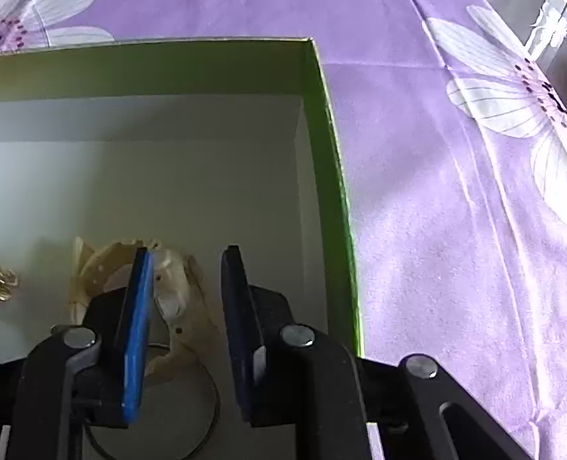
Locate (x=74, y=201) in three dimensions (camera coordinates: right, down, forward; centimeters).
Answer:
(-11.3, -1.3, 20.1)

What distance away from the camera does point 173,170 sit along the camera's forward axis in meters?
0.216

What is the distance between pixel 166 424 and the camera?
0.523ft

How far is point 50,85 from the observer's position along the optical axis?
0.571 feet

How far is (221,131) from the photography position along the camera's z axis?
21.8cm

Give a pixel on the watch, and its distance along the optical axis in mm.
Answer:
(101, 266), 170 mm

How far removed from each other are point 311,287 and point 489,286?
106 millimetres

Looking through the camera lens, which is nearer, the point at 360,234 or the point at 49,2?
the point at 360,234

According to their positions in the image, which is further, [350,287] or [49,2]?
[49,2]

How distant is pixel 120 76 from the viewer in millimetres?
177

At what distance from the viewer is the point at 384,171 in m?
0.233

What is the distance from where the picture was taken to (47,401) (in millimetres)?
58

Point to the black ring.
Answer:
(153, 420)

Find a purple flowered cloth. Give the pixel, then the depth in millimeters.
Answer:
(461, 137), 252 millimeters

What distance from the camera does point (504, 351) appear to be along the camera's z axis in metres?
0.192

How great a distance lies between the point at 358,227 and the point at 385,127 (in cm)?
7.4

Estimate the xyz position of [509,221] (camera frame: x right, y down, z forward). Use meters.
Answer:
(0.142, 0.001, 0.227)

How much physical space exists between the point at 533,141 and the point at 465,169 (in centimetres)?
7.8

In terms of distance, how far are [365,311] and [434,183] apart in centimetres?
9.0

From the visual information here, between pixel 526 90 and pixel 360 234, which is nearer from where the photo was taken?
pixel 360 234
